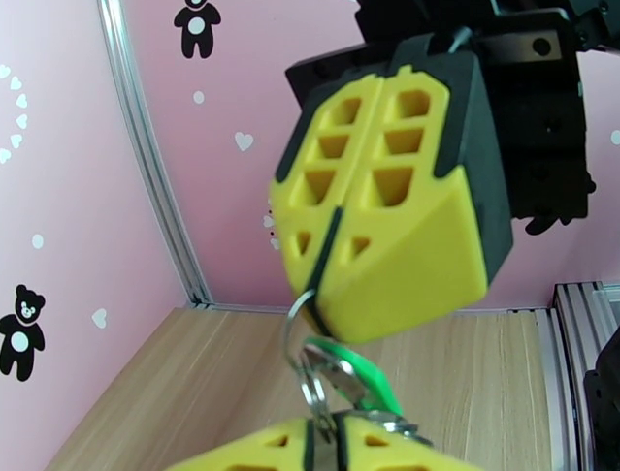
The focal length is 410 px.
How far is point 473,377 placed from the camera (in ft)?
1.605

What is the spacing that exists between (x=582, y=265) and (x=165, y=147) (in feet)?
2.648

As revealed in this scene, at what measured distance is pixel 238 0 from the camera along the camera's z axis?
583 mm

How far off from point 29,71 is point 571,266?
3.219ft

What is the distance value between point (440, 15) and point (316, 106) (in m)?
0.053

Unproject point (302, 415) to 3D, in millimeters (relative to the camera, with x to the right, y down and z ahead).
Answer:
(-12, 240, 508)

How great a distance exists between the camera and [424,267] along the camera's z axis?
3.09 inches

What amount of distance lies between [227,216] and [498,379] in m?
0.561

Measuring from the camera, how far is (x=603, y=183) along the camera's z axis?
50.6cm

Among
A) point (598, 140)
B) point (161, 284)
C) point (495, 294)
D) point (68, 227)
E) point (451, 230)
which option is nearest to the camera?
point (451, 230)

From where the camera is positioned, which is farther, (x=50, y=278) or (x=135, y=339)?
(x=135, y=339)

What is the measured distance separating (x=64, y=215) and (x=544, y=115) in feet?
2.282

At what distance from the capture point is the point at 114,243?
2.302ft

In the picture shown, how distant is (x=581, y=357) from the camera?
1.500 feet

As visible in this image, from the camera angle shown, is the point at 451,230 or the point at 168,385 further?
the point at 168,385

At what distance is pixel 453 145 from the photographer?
0.077 metres

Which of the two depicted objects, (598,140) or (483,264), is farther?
(598,140)

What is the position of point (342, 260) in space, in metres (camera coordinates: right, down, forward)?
(0.006, 0.005, 0.080)

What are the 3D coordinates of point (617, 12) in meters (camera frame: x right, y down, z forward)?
(0.144, -0.106, 0.123)

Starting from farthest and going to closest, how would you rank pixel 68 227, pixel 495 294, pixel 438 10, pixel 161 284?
pixel 161 284
pixel 495 294
pixel 68 227
pixel 438 10

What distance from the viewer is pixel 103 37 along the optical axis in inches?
25.89

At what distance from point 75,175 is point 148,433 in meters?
0.445

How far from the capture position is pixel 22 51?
48.7cm
